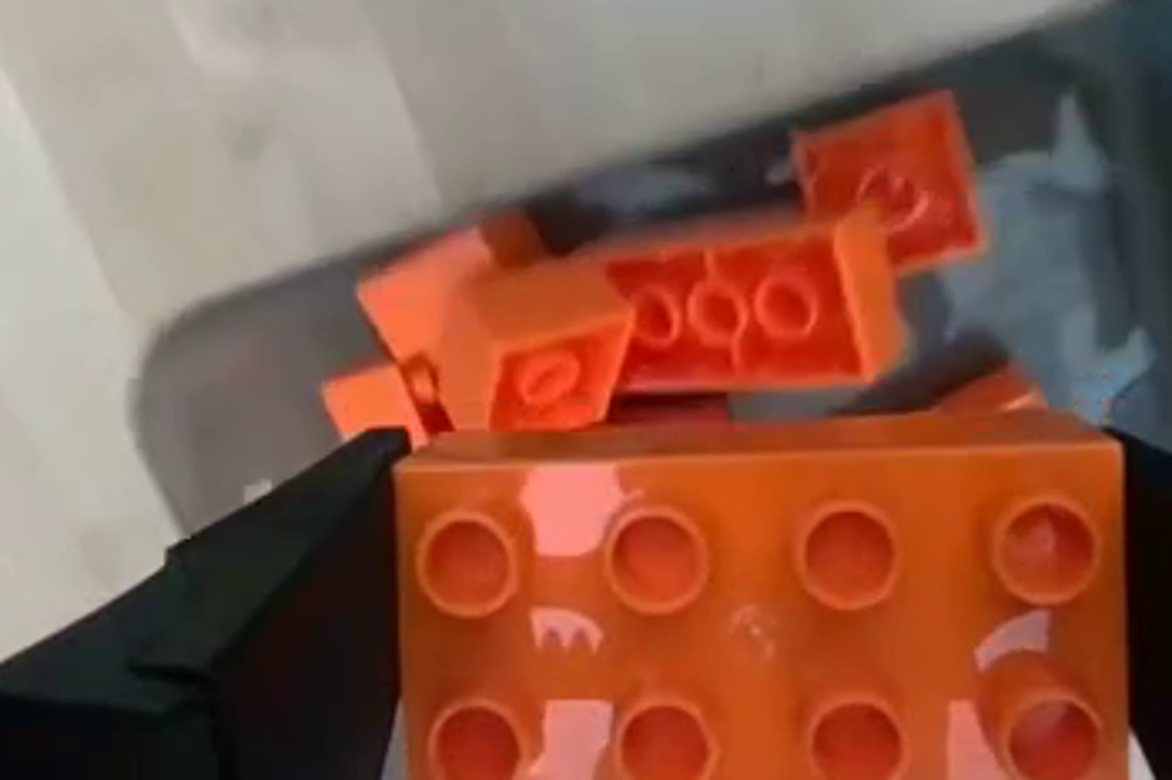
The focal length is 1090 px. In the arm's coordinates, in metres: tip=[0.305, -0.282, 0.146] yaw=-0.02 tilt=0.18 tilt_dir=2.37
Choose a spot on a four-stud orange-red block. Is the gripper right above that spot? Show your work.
Four-stud orange-red block: pixel (785, 614)
Spot straight below the gripper: (763, 472)
Offset right in the picture: about 0.003 m
Offset up in the picture: about -0.004 m
Picture right, in the arm's axes = (cos(yaw), sin(yaw)) = (cos(-0.02), sin(-0.02)) = (1.000, -0.020)
Picture up, in the arm's axes = (-sin(yaw), cos(yaw)) = (0.020, 1.000)
Move = offset right * picture right + offset up * picture up = 0.003 * (1.000, -0.020) + (-0.004) * (0.020, 1.000) = (0.003, -0.004) m
Goal = tip + move = (0.305, -0.282) + (0.003, -0.004) = (0.308, -0.286) m
Distance to move = sqrt(0.003^2 + (-0.004)^2) = 0.005 m
Lined up (within 0.02 m)? 0.005 < 0.02, so yes
